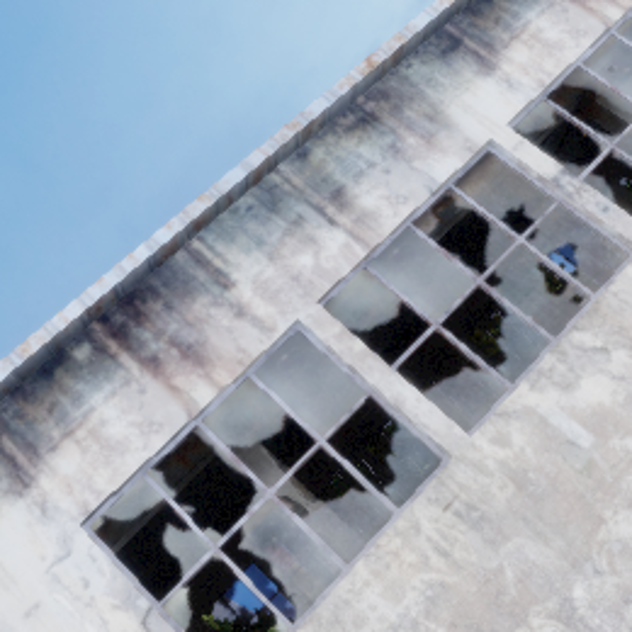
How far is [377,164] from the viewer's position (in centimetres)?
1136

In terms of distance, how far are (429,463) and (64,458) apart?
1154 inches

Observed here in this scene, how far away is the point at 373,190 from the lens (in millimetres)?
11163

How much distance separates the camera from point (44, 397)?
9.58 metres

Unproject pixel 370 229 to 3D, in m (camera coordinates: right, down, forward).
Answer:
(0.73, -1.19, 10.90)

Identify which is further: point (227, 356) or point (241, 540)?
point (241, 540)

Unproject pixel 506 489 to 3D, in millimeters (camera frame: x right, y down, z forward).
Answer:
(2274, 2109, 9496)

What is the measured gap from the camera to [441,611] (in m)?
8.86

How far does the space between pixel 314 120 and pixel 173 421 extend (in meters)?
4.72

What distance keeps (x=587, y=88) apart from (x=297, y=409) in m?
13.5

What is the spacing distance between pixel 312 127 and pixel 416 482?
2566 cm

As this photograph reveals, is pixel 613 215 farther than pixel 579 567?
Yes

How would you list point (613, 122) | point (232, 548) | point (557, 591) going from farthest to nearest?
point (232, 548) > point (613, 122) > point (557, 591)

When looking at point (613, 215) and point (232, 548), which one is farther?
point (232, 548)

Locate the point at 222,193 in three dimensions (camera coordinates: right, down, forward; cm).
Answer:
(-129, -165, 1048)

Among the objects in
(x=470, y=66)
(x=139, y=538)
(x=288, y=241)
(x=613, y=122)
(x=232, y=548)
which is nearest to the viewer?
(x=288, y=241)

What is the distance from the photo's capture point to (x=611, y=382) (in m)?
10.2

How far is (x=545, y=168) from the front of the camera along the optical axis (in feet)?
37.7

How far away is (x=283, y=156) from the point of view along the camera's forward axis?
11.2m

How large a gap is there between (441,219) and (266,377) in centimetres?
444

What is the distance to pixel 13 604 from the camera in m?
8.56

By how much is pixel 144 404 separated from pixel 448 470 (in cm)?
384

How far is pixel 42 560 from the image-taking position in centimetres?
878
